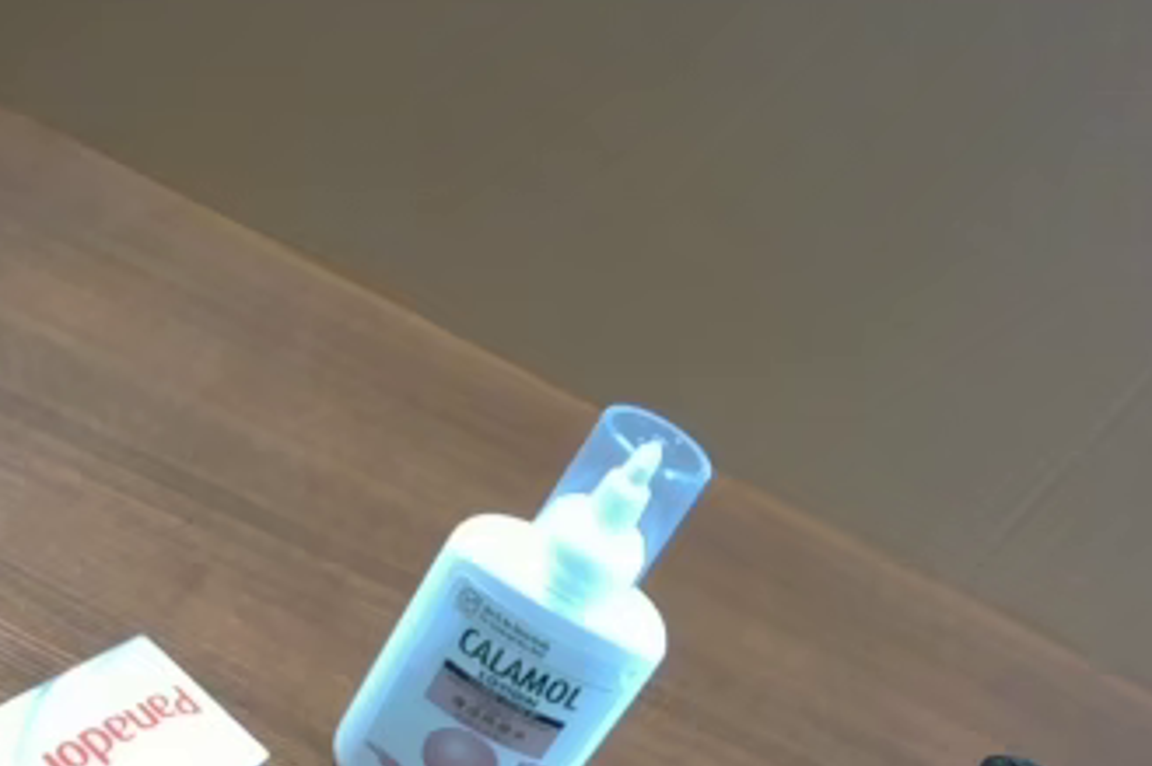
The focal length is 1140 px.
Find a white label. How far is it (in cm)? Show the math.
Location: (505, 687)
Edges: (403, 664), (575, 759)
Size in the image = √((575 - 403)² + (759 - 664)²) = 196 px
Physical size ≈ 5.2 cm
Depth = focal length · physical size / size in the image = 1140 · 5.2 / 196 = 30.2 cm
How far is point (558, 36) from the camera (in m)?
0.555
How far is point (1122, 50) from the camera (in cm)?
50.4
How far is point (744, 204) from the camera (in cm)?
57.0
